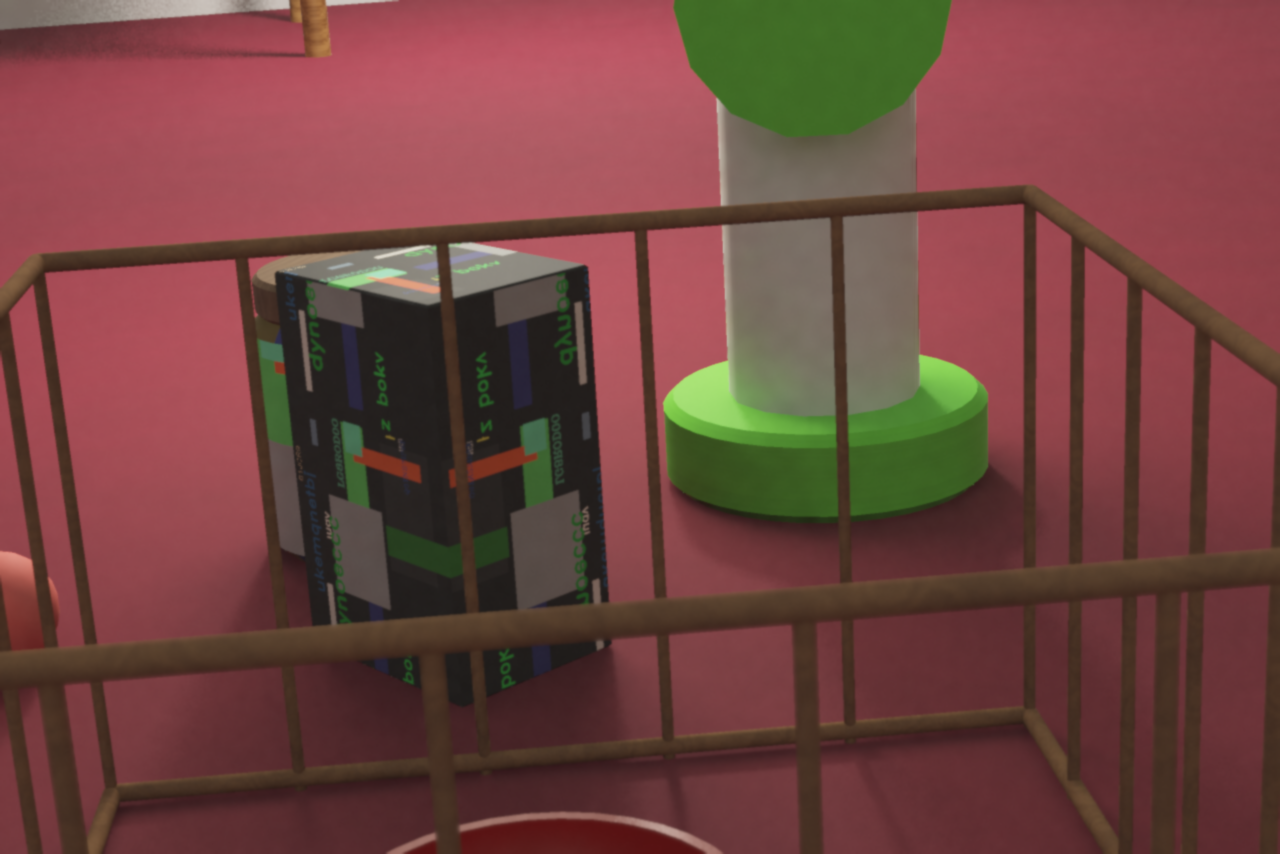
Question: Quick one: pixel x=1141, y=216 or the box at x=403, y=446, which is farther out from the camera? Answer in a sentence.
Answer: Pixel x=1141, y=216 is further.

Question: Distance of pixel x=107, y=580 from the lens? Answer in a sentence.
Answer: The camera is 771 mm from pixel x=107, y=580.

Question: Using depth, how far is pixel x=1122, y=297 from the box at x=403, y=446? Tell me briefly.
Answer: Somewhere around 560 mm.

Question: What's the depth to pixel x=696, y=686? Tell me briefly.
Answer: Close to 653 mm.

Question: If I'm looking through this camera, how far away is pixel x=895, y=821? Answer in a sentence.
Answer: I'd estimate 563 mm.

